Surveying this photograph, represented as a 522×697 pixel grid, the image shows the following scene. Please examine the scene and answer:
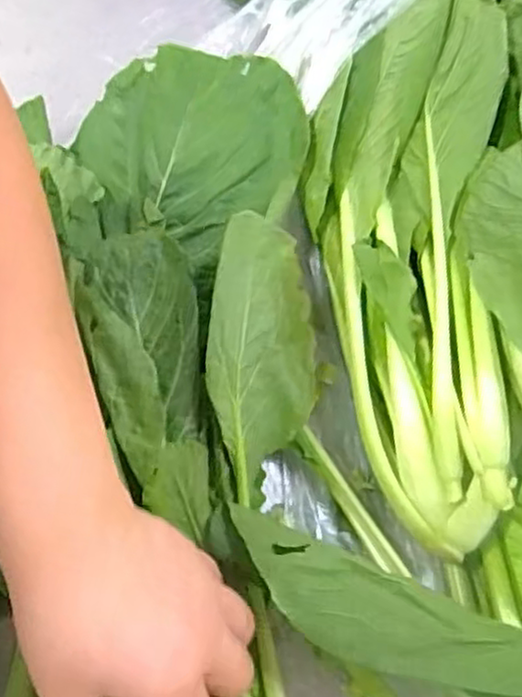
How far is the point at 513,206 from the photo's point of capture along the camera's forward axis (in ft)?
1.19

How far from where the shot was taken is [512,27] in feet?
1.38

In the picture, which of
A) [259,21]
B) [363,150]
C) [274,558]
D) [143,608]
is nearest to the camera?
[143,608]

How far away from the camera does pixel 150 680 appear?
0.27m

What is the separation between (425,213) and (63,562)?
256 millimetres

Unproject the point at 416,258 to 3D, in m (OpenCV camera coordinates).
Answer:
(0.082, -0.047, 0.392)

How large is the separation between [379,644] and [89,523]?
143 mm

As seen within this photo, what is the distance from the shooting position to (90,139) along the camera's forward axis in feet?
1.54

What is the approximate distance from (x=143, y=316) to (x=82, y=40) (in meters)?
0.24

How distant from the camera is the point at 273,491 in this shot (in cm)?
41.0

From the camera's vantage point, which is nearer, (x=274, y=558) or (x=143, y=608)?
(x=143, y=608)

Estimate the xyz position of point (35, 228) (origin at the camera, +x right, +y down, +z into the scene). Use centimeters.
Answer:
(-8.9, -4.6, 27.7)

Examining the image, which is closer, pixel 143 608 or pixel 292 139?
pixel 143 608

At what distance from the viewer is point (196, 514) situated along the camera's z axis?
1.213ft

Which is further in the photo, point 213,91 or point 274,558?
point 213,91

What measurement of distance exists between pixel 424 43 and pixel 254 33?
0.13m

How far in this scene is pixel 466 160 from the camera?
0.39 m

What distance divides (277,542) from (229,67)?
0.967 ft

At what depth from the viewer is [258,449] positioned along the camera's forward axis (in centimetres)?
38.3

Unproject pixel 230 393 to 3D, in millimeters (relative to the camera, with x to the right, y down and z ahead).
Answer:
(-16, 24, 369)

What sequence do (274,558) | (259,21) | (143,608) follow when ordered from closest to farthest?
1. (143,608)
2. (274,558)
3. (259,21)

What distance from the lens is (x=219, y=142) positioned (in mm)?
435

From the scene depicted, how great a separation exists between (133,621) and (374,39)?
34.3 cm
